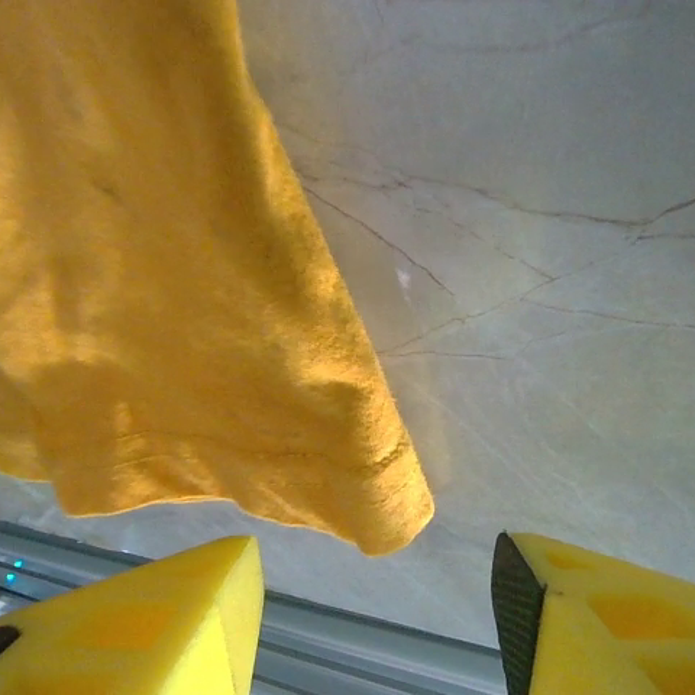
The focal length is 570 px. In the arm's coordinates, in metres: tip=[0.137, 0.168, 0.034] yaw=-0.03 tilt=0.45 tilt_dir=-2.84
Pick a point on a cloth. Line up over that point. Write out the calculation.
Cloth: pixel (138, 333)
Where the gripper would land: (436, 448)
Offset right in the picture ≈ -0.072 m
Offset up in the picture ≈ 0.011 m
Picture right, in the arm's axes = (cos(yaw), sin(yaw)) = (cos(-0.03), sin(-0.03)) = (1.000, -0.030)
Picture up, in the arm's axes = (-sin(yaw), cos(yaw)) = (0.030, 1.000)
Move = offset right × picture right + offset up × picture up = -0.072 × (1.000, -0.030) + 0.011 × (0.030, 1.000) = (-0.072, 0.013) m
Target = tip + move = (0.137, 0.168) + (-0.072, 0.013) = (0.065, 0.181) m
Length of the move = √((-0.072)² + 0.013²) = 0.073 m
Lined up before moving (within 0.02 m)? 0.073 ≥ 0.02, so no
